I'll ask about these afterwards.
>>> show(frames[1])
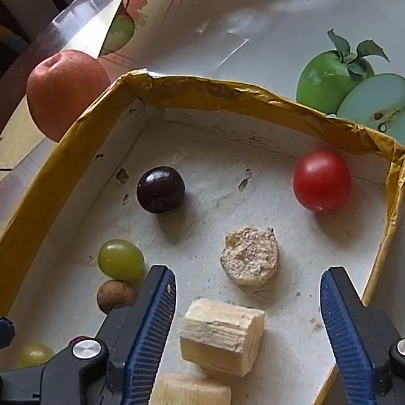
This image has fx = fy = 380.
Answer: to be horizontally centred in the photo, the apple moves right.
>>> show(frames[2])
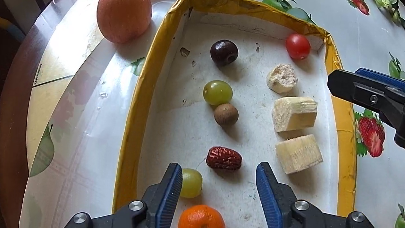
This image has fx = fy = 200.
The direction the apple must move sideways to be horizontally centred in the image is right.
